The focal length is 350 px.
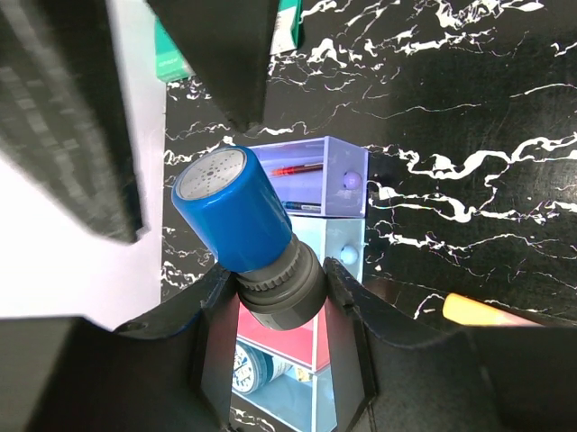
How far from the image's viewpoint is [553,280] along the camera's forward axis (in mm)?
276

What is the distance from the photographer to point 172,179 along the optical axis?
2.095 feet

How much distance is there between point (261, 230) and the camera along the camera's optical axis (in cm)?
10.3

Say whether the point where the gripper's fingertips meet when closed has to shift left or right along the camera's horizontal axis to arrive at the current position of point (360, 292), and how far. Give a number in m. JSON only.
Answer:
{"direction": "right", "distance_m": 0.023}

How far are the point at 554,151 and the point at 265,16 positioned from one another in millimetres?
264

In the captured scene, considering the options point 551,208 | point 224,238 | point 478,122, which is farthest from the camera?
point 478,122

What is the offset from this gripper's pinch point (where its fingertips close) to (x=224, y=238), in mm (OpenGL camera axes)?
(-16, 14, 49)

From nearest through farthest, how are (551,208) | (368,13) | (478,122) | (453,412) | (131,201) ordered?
(453,412)
(131,201)
(551,208)
(478,122)
(368,13)

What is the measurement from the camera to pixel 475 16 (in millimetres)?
308

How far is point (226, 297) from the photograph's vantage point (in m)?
0.097

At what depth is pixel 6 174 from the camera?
48.0cm

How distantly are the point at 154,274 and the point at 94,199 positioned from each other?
64.0 centimetres

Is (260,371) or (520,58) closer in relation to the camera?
(520,58)

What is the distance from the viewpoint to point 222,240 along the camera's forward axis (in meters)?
0.101

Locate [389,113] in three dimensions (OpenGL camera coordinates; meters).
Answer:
(0.103, 0.109, -0.362)

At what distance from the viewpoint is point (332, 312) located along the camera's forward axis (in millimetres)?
87

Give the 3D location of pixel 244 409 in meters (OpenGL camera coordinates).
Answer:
(-0.010, -0.044, -0.080)

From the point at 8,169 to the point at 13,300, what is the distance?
18.6 centimetres

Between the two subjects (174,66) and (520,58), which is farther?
(174,66)

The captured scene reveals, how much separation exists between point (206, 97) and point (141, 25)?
19.3 cm

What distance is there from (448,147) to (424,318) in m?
0.166

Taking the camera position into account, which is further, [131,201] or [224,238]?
[224,238]

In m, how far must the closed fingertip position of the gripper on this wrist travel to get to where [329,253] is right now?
0.190

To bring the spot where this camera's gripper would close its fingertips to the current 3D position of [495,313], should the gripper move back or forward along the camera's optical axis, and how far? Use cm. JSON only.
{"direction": "forward", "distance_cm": 14.1}

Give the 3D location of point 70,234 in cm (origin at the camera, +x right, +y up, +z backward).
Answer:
(-34.5, -2.4, -54.8)

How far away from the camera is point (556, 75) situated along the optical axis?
0.892 ft
